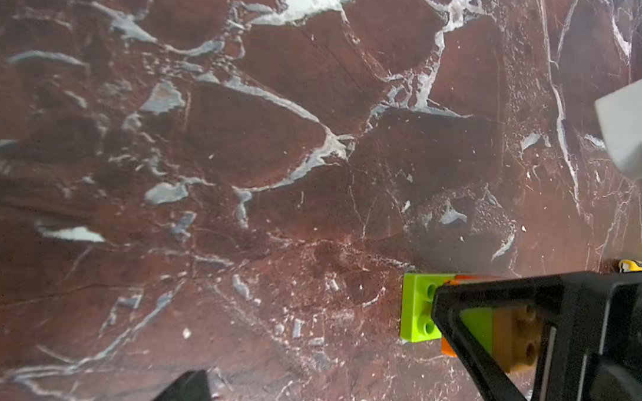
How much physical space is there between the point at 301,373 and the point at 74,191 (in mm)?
108

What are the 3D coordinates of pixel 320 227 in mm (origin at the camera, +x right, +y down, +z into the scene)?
(1, 11, 189)

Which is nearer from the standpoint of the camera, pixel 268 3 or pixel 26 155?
pixel 26 155

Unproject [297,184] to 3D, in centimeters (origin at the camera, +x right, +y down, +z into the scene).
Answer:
(-0.9, -0.7, 18.3)

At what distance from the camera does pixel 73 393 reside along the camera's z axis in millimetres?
143

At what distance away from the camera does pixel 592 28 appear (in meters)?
0.37

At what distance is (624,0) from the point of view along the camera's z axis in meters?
0.43

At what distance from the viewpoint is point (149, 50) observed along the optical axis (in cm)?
15.3

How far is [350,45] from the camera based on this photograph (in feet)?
0.65

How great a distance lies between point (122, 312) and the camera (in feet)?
0.49

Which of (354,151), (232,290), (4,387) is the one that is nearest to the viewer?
(4,387)

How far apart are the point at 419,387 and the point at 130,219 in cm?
16.3

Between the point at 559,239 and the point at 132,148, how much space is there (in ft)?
1.03

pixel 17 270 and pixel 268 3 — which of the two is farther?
pixel 268 3

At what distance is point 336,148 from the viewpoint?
194 millimetres

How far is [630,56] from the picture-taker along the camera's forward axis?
0.43 metres

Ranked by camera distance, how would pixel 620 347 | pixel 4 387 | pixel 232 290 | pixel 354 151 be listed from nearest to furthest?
pixel 620 347 → pixel 4 387 → pixel 232 290 → pixel 354 151

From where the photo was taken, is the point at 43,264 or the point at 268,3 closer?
the point at 43,264

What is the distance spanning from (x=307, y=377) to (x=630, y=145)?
0.16 meters

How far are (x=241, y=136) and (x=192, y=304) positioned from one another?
0.202 feet

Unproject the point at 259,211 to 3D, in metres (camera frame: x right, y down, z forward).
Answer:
(-0.024, 0.004, 0.174)

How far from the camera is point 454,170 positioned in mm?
240

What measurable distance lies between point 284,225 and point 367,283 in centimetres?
5.4
